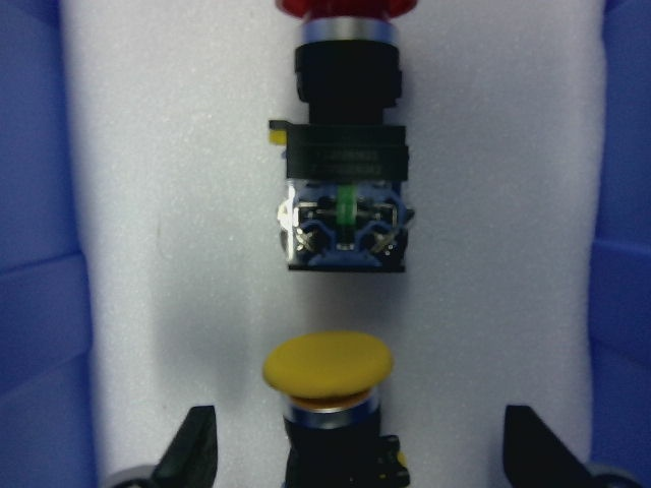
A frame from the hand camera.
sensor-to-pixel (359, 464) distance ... 0.137 metres
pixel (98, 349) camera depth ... 0.163 metres
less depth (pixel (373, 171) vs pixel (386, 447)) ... Pixel (373, 171)
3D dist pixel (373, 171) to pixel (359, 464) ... 0.084 metres
